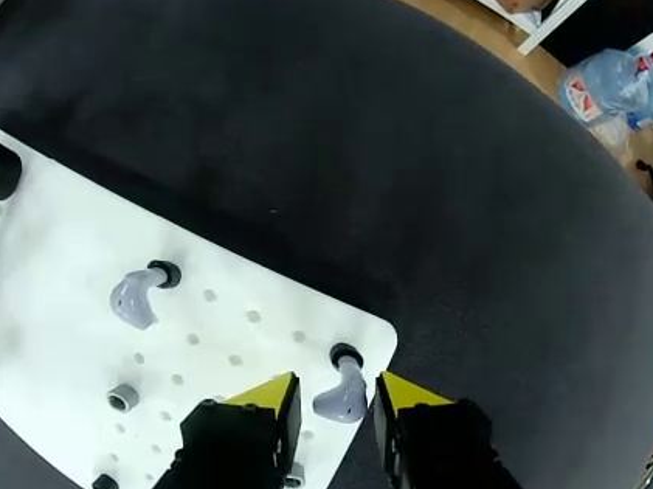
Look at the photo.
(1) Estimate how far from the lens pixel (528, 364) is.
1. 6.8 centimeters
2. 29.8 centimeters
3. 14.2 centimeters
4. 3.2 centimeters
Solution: 3. 14.2 centimeters
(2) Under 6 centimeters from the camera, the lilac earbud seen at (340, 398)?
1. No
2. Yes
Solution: 1. No
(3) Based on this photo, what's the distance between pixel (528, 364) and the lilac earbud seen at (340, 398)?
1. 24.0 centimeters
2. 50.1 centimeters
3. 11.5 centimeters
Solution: 3. 11.5 centimeters
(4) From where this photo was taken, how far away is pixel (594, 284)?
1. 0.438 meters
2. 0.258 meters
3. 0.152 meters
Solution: 3. 0.152 meters
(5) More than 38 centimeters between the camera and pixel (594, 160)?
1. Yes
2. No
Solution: 2. No
